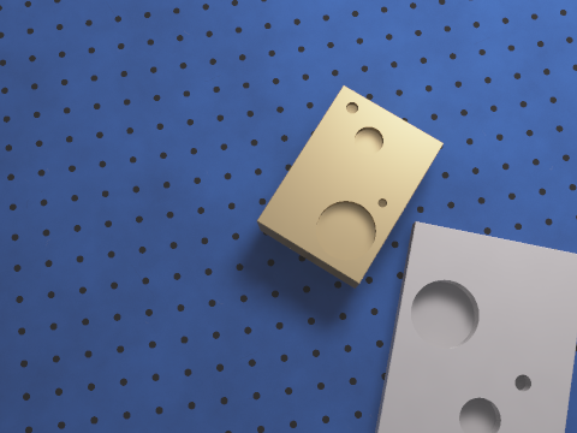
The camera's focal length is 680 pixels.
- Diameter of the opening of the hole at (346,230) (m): 0.04
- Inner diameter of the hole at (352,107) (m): 0.01
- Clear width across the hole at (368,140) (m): 0.02
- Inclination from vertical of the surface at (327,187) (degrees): 90
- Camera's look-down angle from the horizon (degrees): 79
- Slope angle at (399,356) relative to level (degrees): 1
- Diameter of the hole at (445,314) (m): 0.05
